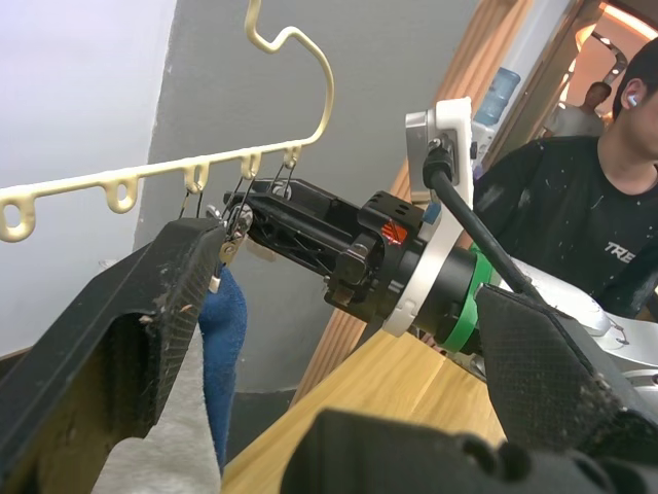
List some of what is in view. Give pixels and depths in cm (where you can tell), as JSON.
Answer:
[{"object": "blue sock", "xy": [221, 334]}, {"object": "seated person", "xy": [581, 207], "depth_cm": 89.6}]

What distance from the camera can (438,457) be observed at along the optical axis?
0.049 m

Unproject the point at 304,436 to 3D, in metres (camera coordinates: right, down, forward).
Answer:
(-0.003, 0.027, 0.056)

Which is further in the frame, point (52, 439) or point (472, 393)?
point (472, 393)

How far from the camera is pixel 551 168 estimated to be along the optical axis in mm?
907

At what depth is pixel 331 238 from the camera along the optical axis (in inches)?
7.27

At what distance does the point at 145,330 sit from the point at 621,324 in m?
0.260

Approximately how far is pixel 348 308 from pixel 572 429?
0.127m

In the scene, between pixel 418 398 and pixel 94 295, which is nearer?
pixel 94 295

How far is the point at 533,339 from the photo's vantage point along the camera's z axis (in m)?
0.082

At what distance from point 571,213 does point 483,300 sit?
3.106 ft

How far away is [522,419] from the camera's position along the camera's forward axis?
8.4cm

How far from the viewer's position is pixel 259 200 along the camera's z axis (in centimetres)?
18.7

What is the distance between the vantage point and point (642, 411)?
62 millimetres

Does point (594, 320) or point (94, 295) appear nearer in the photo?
point (94, 295)

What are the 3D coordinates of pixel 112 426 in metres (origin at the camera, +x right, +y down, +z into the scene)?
(-0.036, 0.030, 0.066)

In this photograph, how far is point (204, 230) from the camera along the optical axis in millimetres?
85

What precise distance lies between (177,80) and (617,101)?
900mm
